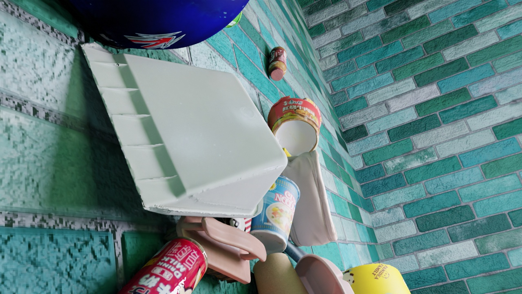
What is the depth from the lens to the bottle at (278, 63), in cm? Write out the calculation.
Opposite edges: (277, 46), (277, 81)
Actual size across the line of sight ≈ 11.2 cm
Apparent size = 81 - 46 = 35 px
Focal length ≈ 370 px
Depth = focal length × actual size / apparent size = 370 × 11.2 / 35 = 118.4 cm
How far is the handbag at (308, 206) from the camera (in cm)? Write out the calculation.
Opposite edges: (294, 156), (315, 245)
Actual size across the line of sight ≈ 20.7 cm
Apparent size = √((315 - 294)² + (245 - 156)²) = 91 px
Depth = focal length × actual size / apparent size = 370 × 20.7 / 91 = 84.2 cm
